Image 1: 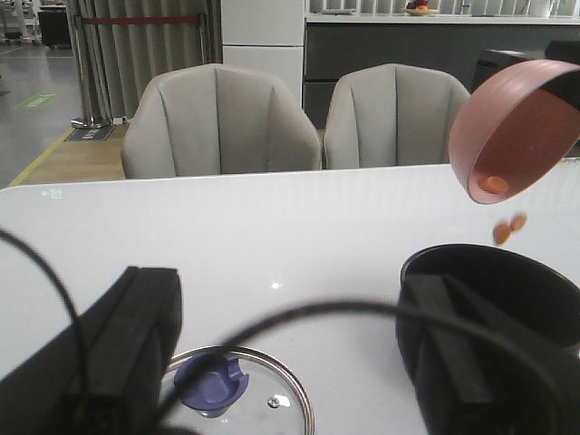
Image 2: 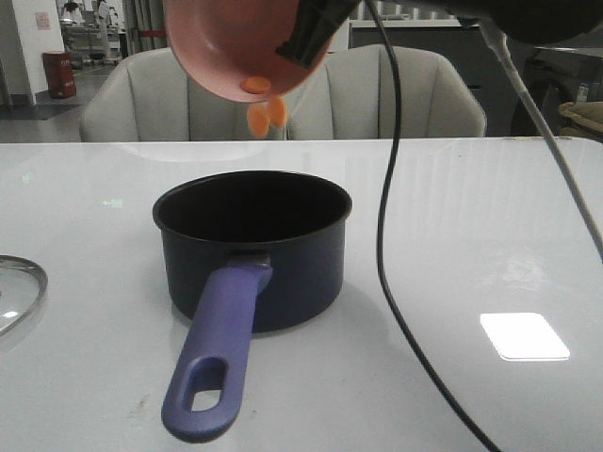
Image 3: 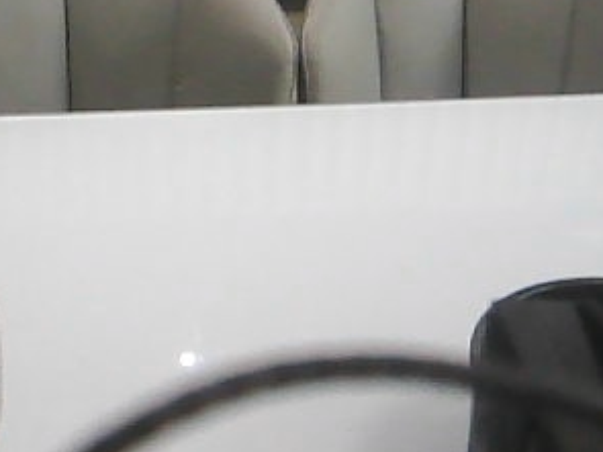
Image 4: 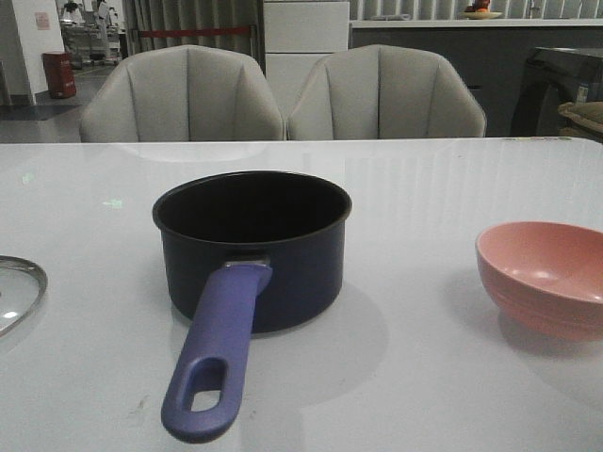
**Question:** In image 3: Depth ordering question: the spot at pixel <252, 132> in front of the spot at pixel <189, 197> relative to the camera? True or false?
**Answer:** False.

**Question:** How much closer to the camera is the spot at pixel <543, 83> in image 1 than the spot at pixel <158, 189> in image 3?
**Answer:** 45.4 cm.

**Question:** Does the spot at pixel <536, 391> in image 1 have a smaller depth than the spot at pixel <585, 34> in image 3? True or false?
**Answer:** True.

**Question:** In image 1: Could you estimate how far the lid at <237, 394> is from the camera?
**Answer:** 35.5 cm.

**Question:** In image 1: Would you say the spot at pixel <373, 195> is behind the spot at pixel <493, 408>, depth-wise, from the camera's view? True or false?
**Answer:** True.

